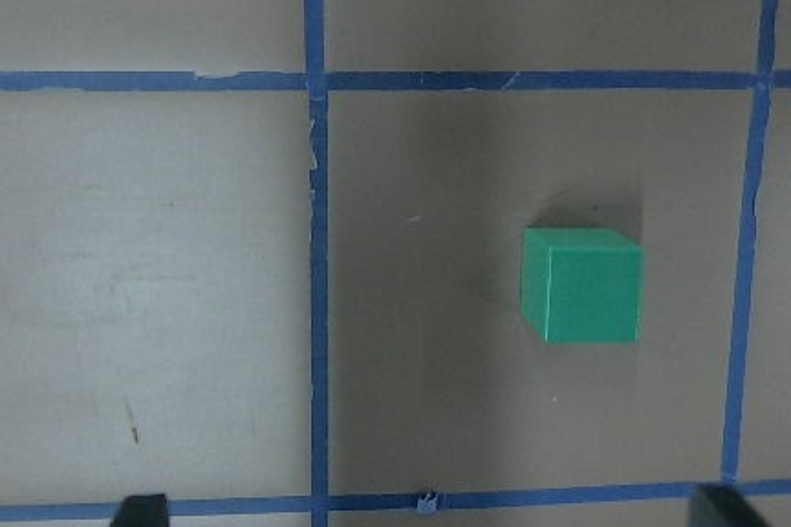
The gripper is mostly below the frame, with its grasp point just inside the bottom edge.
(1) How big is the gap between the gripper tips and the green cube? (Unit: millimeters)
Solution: 276
